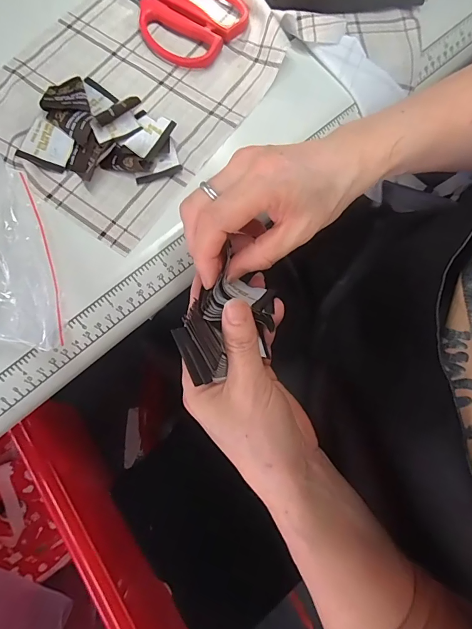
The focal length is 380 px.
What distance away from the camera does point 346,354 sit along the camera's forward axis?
0.317m

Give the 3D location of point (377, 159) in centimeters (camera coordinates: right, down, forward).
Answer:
(8.8, -9.9, 23.2)

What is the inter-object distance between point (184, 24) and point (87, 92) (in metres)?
0.111

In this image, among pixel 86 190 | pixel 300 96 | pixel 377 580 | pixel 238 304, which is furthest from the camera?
pixel 300 96

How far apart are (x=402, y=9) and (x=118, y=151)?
0.320 metres

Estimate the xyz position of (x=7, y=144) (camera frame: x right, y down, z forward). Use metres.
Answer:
(-0.190, -0.143, 0.298)

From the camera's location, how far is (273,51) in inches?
12.59

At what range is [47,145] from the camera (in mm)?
295

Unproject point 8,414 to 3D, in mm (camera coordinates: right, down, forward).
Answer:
(-162, 68, 277)

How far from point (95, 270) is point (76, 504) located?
0.546 meters

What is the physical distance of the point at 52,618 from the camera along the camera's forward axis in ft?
1.232

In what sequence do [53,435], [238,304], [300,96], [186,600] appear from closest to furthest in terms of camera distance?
[238,304], [300,96], [186,600], [53,435]

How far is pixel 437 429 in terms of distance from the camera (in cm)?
21.9

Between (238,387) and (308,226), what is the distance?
104 millimetres

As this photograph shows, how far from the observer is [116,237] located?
0.952ft

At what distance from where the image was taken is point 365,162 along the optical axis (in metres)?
0.231

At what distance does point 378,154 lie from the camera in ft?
0.759

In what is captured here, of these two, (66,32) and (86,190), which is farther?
(66,32)

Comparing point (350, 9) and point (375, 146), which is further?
point (350, 9)

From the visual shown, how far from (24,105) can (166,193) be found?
0.148 meters

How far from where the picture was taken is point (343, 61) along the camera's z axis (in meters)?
0.333

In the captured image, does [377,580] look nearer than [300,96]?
Yes

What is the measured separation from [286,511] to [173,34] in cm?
40.1
